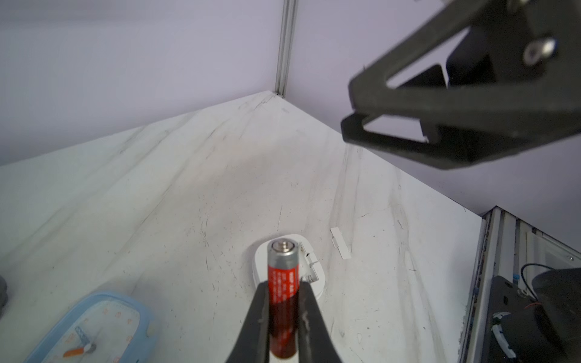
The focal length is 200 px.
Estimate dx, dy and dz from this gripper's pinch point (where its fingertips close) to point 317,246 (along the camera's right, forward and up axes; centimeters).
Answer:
(5.5, 25.8, -5.9)

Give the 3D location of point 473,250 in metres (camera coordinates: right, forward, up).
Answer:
(0.368, 0.398, -0.131)

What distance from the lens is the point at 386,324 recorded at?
0.285 m

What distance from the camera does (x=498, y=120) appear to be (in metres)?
0.079

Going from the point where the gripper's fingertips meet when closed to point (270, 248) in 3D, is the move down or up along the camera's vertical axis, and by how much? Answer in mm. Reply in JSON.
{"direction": "up", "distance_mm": 27}

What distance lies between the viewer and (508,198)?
0.475m

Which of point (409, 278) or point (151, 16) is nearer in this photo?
point (409, 278)

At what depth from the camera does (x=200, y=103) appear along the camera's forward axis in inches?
23.81

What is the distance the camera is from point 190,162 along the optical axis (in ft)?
1.458

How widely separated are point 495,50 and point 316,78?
656 millimetres

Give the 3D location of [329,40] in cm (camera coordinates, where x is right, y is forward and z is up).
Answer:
(13.2, 61.2, 38.8)

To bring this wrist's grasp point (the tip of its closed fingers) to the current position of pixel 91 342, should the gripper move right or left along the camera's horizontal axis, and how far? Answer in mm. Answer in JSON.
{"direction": "left", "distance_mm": 193}

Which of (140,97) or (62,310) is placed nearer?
(62,310)

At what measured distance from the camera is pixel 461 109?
0.081 m

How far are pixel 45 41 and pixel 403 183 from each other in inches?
29.72

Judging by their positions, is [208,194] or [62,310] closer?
[62,310]

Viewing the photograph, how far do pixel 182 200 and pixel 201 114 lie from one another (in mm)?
297

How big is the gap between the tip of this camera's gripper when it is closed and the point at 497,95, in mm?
114

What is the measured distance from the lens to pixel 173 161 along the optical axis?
0.440 metres

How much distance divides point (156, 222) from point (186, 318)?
154mm

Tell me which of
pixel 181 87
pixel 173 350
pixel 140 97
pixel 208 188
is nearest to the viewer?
pixel 173 350

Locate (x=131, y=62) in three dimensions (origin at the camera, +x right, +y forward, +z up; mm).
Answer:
(-333, 439, 236)

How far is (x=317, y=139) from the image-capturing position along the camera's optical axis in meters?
0.588

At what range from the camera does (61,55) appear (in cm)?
36.4

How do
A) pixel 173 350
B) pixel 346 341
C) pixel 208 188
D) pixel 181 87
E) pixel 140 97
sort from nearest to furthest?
pixel 173 350 < pixel 346 341 < pixel 208 188 < pixel 140 97 < pixel 181 87

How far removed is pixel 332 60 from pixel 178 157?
0.516m

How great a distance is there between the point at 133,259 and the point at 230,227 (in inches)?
5.51
